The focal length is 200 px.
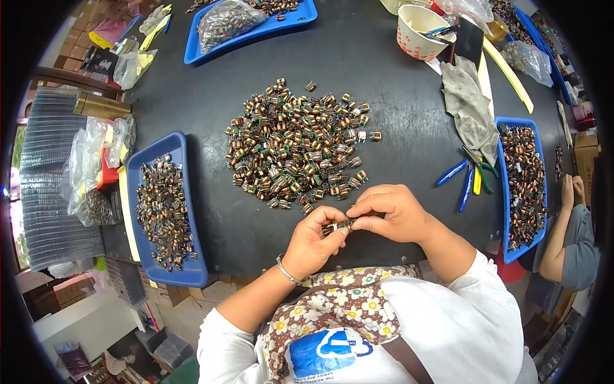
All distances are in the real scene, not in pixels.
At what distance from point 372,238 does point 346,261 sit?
62 millimetres

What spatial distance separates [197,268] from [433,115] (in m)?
0.56

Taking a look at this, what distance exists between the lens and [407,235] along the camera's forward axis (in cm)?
23.5

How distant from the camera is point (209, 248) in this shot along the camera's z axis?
369 mm

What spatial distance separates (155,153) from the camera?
1.185 ft

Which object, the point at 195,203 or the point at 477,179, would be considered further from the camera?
the point at 195,203

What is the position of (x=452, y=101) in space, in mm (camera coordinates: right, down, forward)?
(284, -193, 263)

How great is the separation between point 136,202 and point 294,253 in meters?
0.46

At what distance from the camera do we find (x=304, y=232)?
27.1cm

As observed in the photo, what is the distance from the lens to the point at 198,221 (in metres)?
0.37

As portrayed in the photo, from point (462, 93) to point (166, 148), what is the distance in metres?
0.63

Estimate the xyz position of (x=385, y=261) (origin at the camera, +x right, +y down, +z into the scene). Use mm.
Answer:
(144, 109, 322)

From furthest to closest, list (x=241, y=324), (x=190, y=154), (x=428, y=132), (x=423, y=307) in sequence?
(x=190, y=154), (x=428, y=132), (x=241, y=324), (x=423, y=307)

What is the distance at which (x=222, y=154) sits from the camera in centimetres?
35.2

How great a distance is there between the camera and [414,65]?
0.28m

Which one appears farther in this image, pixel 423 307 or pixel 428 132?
pixel 428 132

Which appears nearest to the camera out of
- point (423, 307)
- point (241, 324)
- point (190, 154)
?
point (423, 307)

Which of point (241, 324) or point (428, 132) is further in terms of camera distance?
point (428, 132)

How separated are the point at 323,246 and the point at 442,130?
30.7cm

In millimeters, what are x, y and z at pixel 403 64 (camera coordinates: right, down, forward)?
(196, -275, 286)

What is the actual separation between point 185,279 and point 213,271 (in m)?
0.08

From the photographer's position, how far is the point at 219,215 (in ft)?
1.18

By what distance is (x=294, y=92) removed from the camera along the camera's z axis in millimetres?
320
